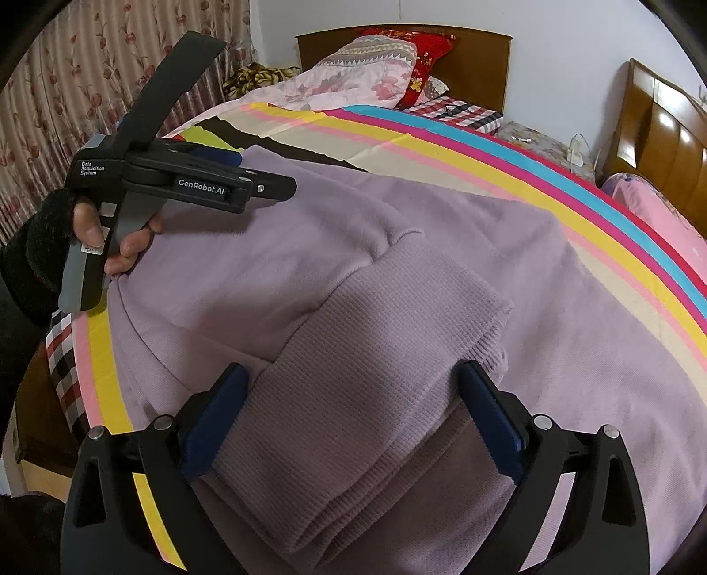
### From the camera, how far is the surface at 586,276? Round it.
15cm

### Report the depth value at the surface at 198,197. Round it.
13cm

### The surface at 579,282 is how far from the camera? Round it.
15cm

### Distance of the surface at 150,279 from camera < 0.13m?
no

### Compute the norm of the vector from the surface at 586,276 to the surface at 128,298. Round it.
35cm

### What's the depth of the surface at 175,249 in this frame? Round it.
17cm

